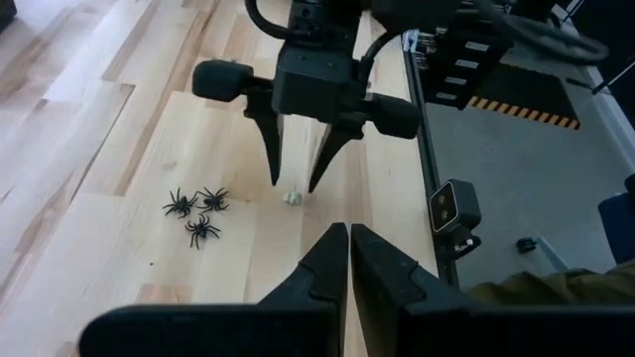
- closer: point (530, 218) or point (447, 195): point (447, 195)
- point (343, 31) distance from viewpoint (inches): 9.3
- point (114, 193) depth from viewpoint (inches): 12.3
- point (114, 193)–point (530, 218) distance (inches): 66.9
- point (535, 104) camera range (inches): 79.3
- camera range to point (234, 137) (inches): 14.8
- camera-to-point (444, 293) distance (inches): 2.4
